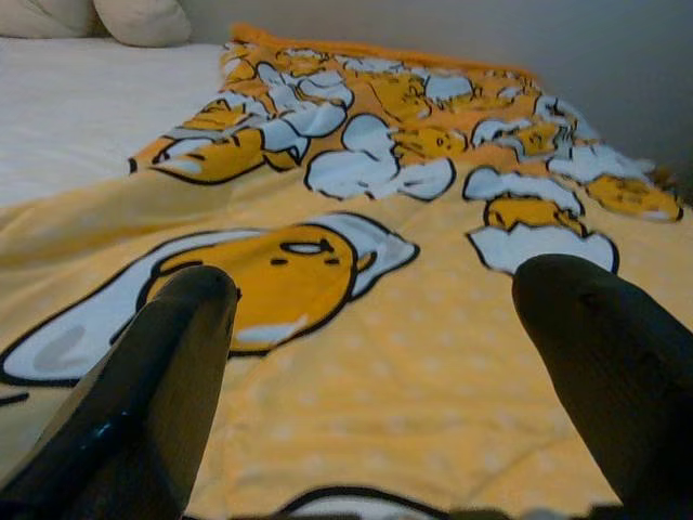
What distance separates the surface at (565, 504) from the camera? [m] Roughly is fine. 0.21 m, roughly.
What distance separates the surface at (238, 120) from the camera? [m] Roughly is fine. 0.57 m, roughly.
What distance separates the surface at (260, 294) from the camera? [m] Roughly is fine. 0.30 m, roughly.
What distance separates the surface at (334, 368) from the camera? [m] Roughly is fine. 0.26 m, roughly.
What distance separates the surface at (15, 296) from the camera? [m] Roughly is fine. 0.26 m, roughly.
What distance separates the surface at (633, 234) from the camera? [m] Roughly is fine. 0.42 m, roughly.
